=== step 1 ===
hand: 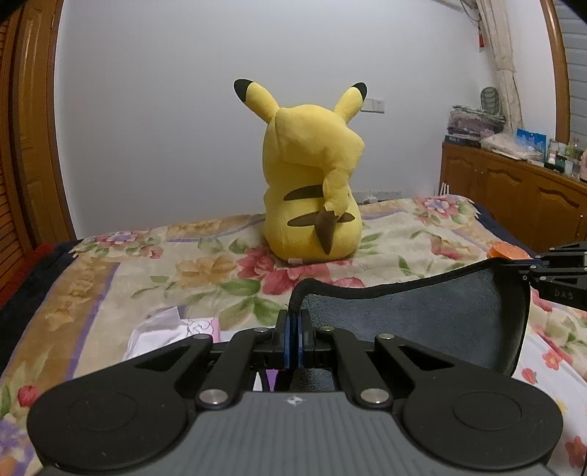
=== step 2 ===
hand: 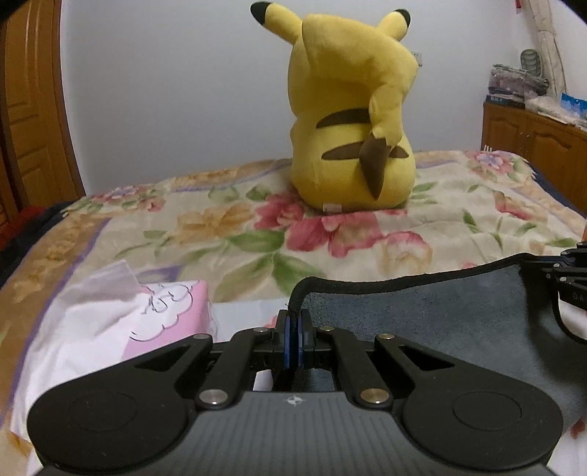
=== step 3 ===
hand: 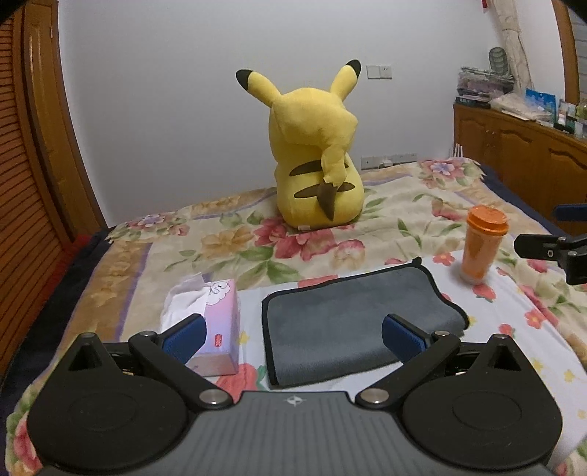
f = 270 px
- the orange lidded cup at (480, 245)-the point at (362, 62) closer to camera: orange lidded cup at (480, 245)
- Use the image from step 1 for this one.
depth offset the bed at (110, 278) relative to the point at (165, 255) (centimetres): -13.3
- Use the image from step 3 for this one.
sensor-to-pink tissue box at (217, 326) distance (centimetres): 36.1
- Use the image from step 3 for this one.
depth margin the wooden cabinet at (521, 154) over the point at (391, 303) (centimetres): 63.0
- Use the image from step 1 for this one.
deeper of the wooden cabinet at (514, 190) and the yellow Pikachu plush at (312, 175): wooden cabinet
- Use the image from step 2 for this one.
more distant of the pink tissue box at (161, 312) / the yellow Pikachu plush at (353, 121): yellow Pikachu plush
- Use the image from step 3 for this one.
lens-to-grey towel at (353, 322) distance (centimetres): 40.1
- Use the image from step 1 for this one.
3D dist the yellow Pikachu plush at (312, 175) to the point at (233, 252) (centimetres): 28.0
